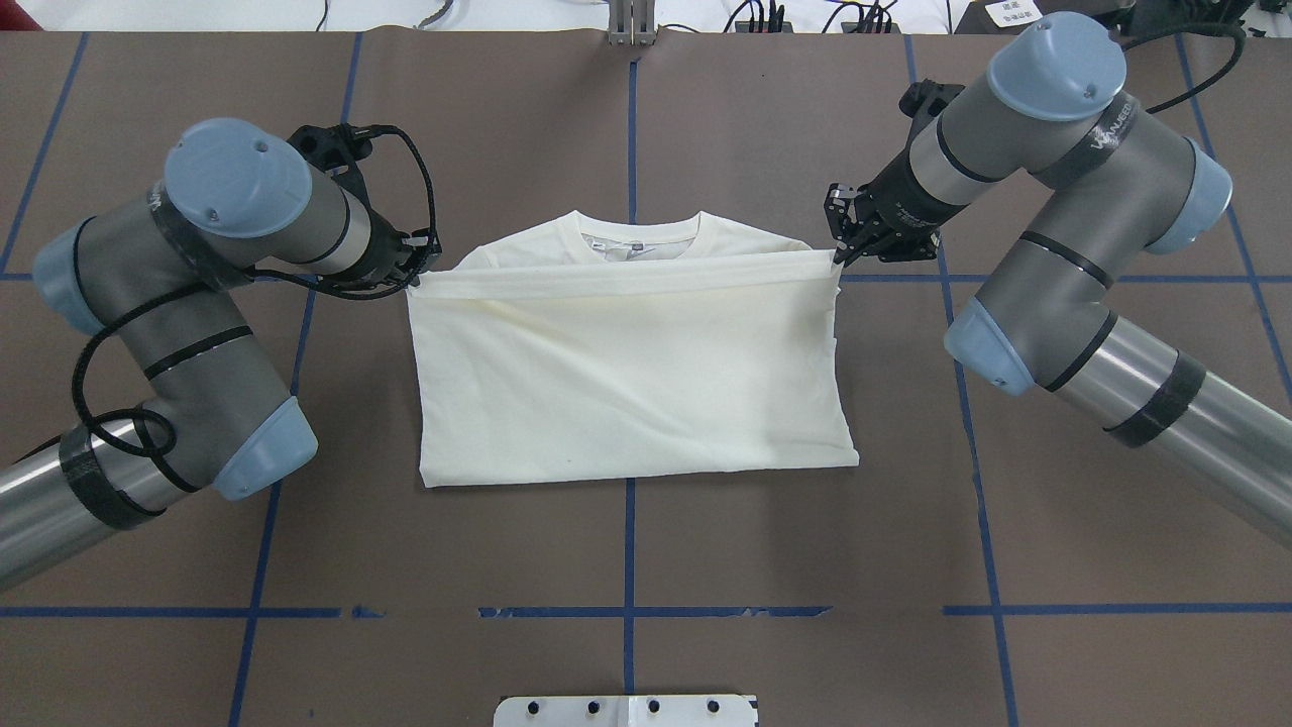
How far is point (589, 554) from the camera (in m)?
0.781
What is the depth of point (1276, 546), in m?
0.790
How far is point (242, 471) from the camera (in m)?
0.490
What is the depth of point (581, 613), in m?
0.759
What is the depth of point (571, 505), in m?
0.795
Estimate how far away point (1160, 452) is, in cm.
51.5
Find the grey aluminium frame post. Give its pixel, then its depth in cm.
(631, 21), 98.9 cm
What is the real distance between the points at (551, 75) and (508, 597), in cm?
71.5
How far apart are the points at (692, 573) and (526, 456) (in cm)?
22.5
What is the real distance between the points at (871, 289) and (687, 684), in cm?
51.7
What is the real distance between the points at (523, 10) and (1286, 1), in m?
1.274
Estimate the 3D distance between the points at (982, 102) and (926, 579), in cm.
50.1
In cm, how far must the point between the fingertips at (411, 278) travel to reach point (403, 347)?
11.2
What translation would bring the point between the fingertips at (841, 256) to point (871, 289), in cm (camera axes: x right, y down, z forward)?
6.9, 2.4, 11.1
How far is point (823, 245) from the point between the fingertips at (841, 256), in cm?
14.0
